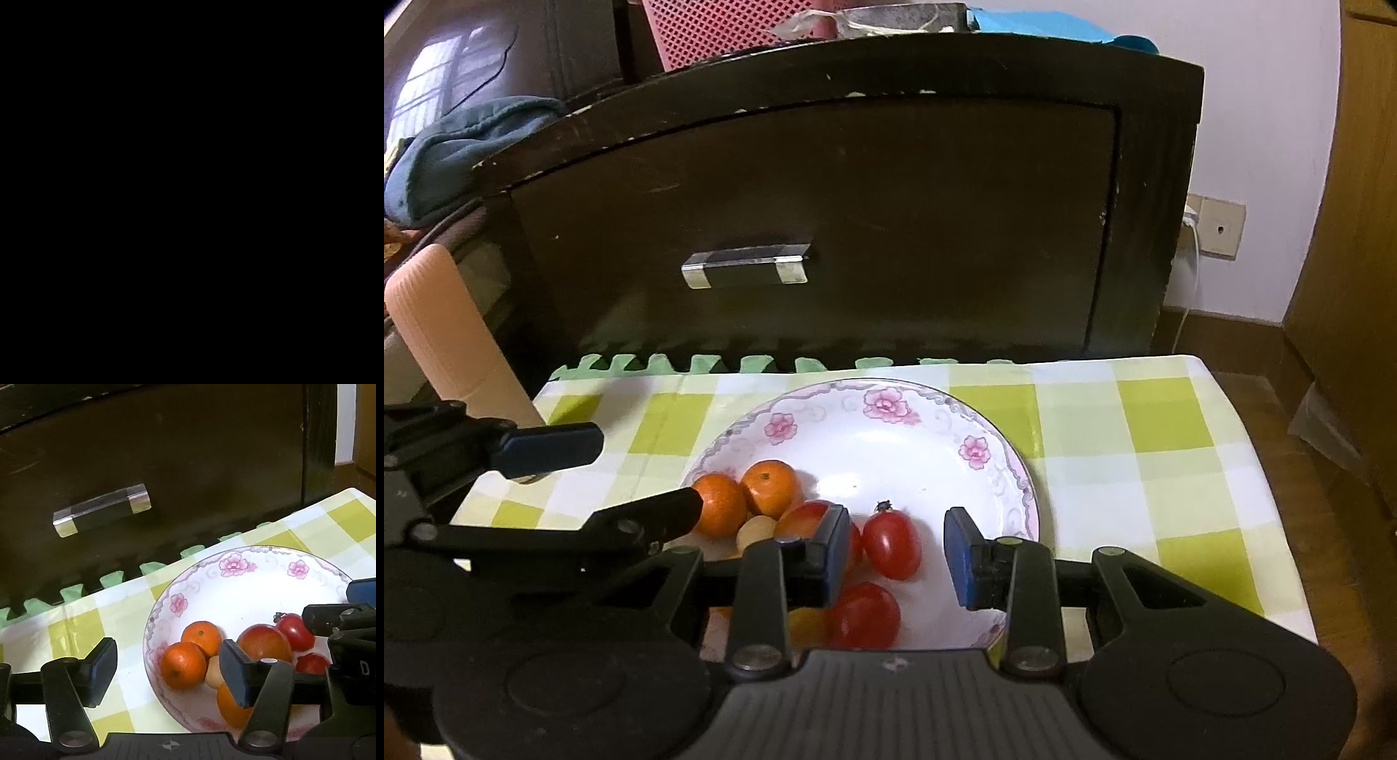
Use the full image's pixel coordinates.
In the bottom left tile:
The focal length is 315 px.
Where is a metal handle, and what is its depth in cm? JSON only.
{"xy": [101, 510], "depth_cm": 27.7}
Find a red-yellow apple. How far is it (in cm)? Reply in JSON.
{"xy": [264, 641], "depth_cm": 20.6}
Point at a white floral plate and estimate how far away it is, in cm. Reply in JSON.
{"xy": [264, 580], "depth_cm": 28.4}
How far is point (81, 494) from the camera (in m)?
0.280
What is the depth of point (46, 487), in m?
0.264
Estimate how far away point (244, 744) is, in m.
0.060
